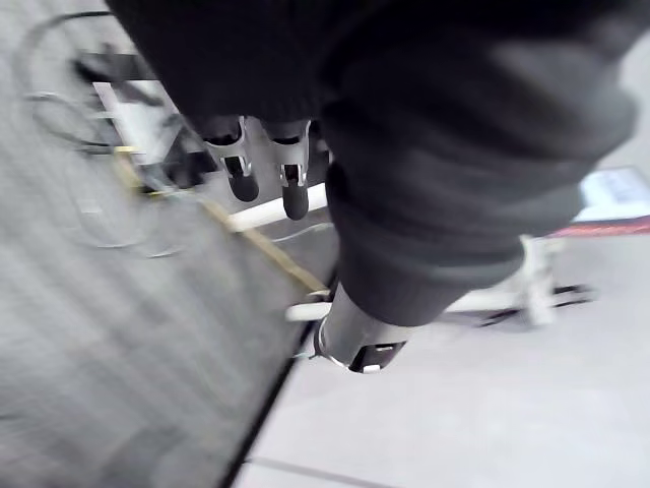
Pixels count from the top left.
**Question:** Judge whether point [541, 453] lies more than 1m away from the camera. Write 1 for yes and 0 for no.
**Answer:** 0

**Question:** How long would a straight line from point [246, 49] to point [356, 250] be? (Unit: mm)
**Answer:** 54mm or so.

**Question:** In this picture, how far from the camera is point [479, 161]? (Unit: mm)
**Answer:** About 59mm from the camera.

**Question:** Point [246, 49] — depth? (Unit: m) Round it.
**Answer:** 0.07m.

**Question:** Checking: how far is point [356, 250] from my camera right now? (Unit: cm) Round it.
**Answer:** I'd say 8cm.

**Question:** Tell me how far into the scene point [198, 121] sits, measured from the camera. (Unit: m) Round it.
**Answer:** That's 0.11m.

